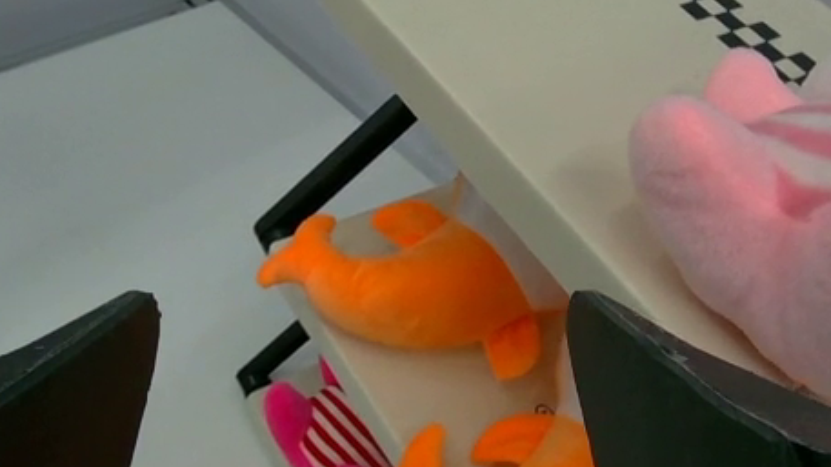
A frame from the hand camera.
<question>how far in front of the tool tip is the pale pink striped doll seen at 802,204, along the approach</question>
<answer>29 mm</answer>
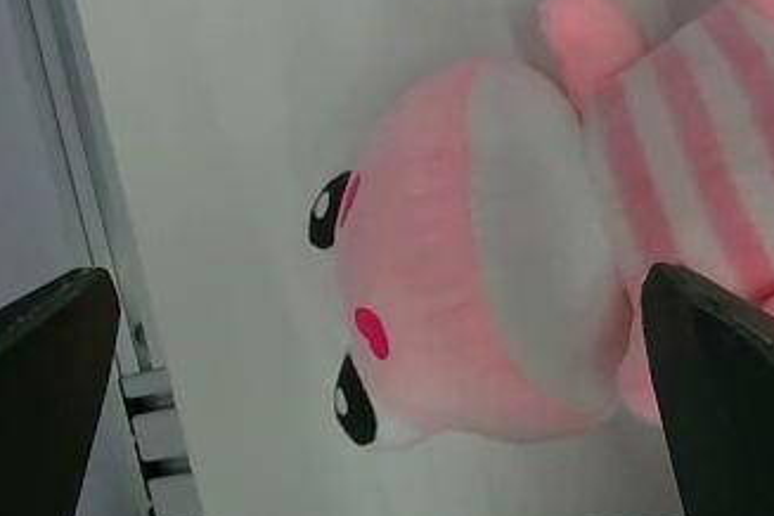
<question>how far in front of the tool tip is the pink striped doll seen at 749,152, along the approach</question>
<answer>69 mm</answer>
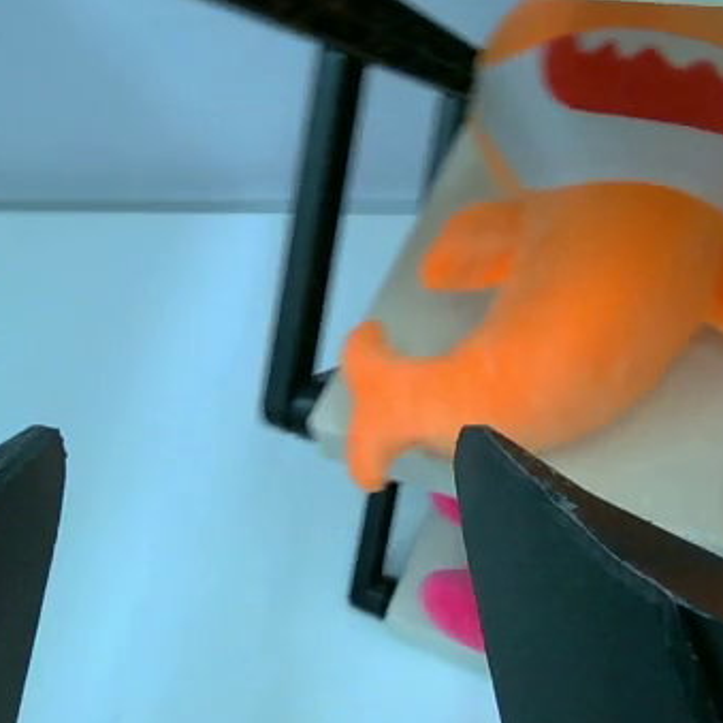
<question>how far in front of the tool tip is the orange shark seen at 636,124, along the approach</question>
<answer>147 mm</answer>
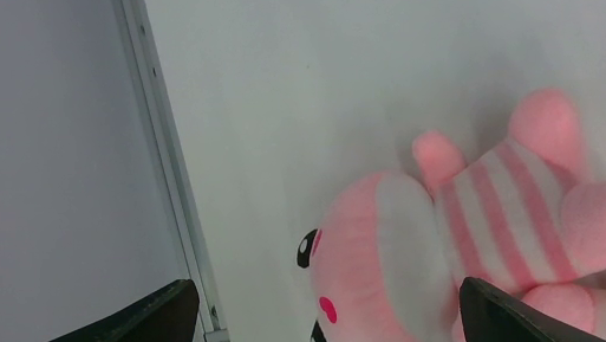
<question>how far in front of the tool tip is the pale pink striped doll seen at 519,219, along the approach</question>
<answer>67 mm</answer>
